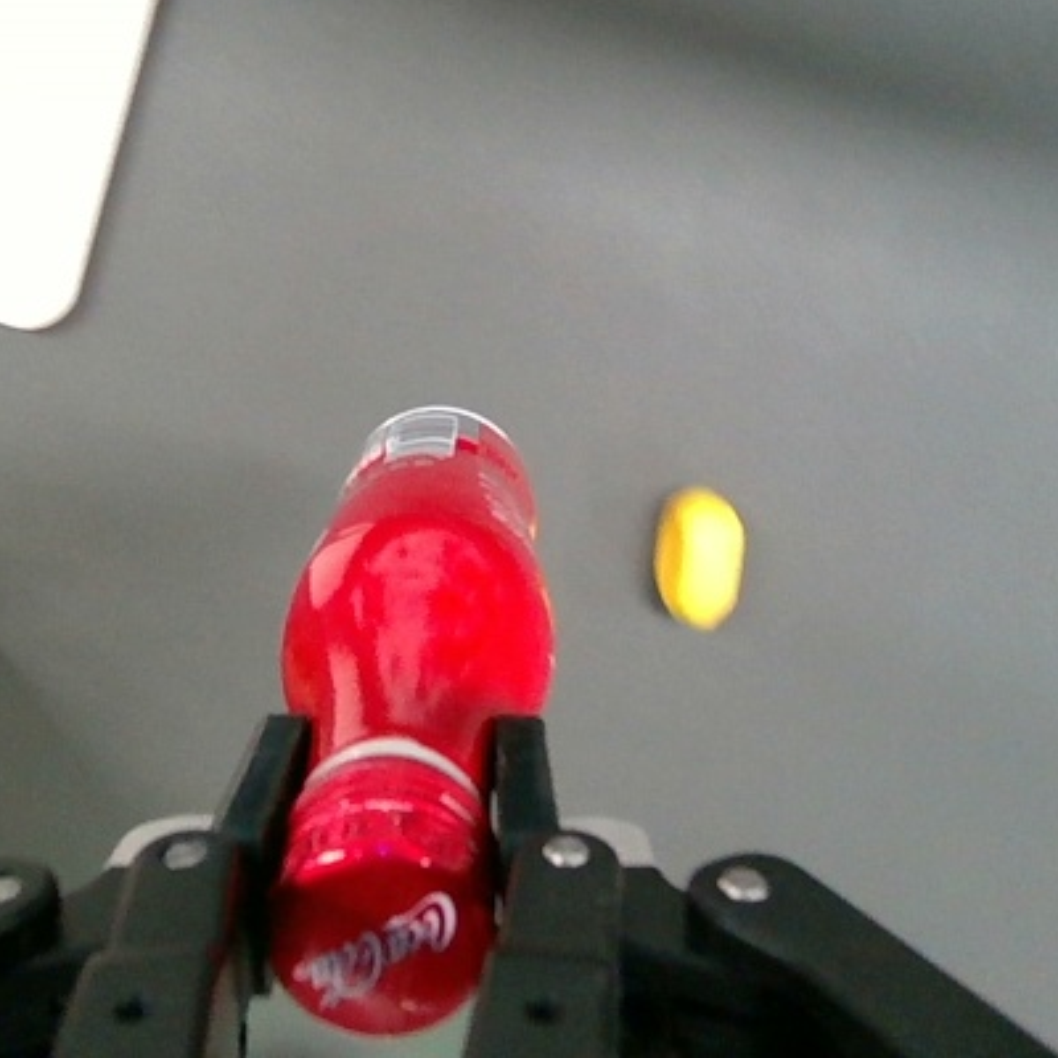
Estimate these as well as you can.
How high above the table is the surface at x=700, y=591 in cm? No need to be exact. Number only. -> 4
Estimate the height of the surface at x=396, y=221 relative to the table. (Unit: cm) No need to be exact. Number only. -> 0
